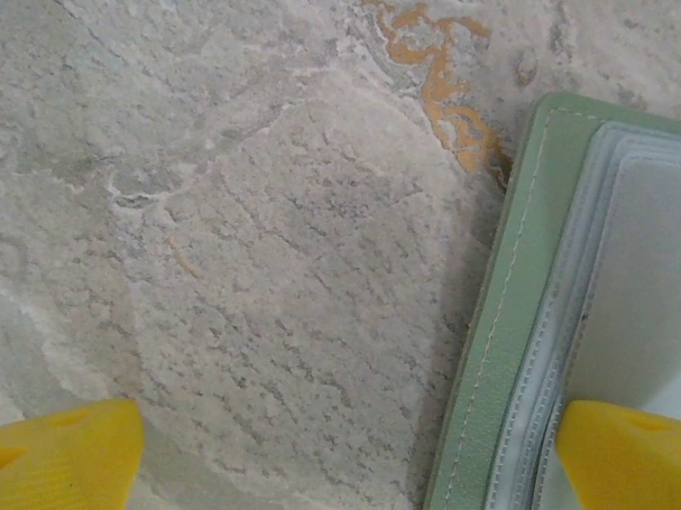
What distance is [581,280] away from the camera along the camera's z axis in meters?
0.089

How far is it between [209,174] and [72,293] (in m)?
0.041

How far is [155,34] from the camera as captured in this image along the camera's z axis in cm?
9.3

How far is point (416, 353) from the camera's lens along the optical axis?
0.097 metres

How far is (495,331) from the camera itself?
91 millimetres

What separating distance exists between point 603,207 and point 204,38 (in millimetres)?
89

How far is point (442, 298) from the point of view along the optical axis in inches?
3.76

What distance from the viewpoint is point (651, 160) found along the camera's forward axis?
8.4 cm

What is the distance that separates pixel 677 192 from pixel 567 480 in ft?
0.215

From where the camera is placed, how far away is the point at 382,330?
9.6cm

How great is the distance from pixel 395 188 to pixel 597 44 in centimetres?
5.2

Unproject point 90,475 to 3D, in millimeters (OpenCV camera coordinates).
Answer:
(-44, 39, 76)

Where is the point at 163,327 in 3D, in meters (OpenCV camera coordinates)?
(-0.039, 0.016, 0.098)

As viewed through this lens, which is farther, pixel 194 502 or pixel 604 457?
pixel 194 502

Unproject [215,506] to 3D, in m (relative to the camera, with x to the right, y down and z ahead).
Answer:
(-0.029, 0.058, 0.101)

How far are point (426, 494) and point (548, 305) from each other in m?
0.050

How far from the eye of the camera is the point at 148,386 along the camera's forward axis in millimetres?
99

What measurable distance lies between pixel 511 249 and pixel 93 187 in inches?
3.53

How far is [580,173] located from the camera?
0.085 meters
